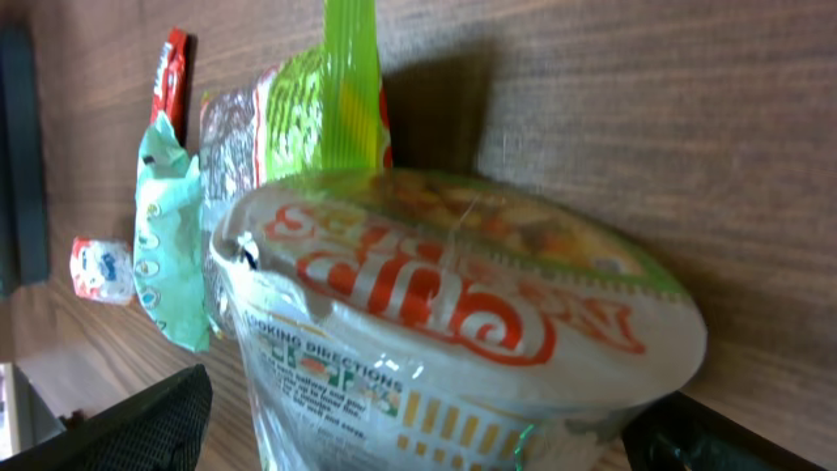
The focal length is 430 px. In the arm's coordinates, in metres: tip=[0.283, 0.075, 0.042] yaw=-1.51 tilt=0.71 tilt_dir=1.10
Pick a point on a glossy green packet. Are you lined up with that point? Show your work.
Glossy green packet: at (301, 122)
Where the gripper would land, going straight down: (413, 390)
Error right in the picture ≈ -0.064 m
Error up in the picture ≈ 0.068 m
Picture right, in the arm's axes = (cos(yaw), sin(yaw)) = (cos(-1.51), sin(-1.51)) = (0.061, -0.998)
Picture up, in the arm's axes = (-sin(yaw), cos(yaw)) = (0.998, 0.061)
Move = error right × picture right + error up × picture up = -0.064 × (0.061, -0.998) + 0.068 × (0.998, 0.061) = (0.064, 0.068) m
Goal = tip + move = (0.283, 0.075) + (0.064, 0.068) = (0.347, 0.143) m
Distance to move = √(0.064² + 0.068²) = 0.093 m
Lined up (within 0.02 m)? 0.093 ≥ 0.02, so no
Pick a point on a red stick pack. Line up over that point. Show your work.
Red stick pack: at (170, 83)
Where the gripper would land, going straight down: (413, 390)
Error right in the picture ≈ -0.233 m
Error up in the picture ≈ 0.113 m
Picture right, in the arm's axes = (cos(yaw), sin(yaw)) = (cos(-1.51), sin(-1.51)) = (0.061, -0.998)
Picture up, in the arm's axes = (-sin(yaw), cos(yaw)) = (0.998, 0.061)
Move = error right × picture right + error up × picture up = -0.233 × (0.061, -0.998) + 0.113 × (0.998, 0.061) = (0.099, 0.239) m
Goal = tip + move = (0.283, 0.075) + (0.099, 0.239) = (0.382, 0.314) m
Distance to move = √(0.099² + 0.239²) = 0.259 m
Lined up to begin with (within 0.02 m)? 0.259 ≥ 0.02, so no
